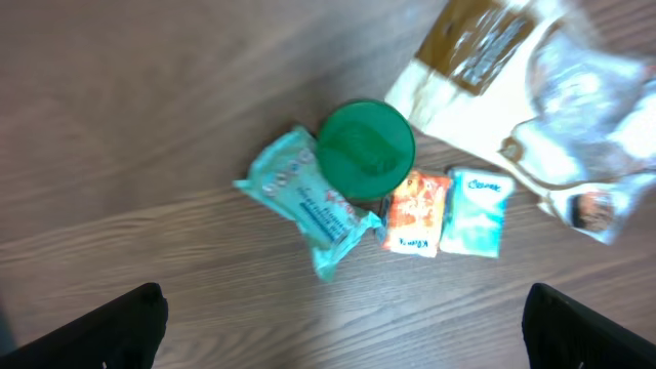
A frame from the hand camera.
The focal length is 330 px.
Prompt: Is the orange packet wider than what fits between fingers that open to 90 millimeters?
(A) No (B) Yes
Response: A

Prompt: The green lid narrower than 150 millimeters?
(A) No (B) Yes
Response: B

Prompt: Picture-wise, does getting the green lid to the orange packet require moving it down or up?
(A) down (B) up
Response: A

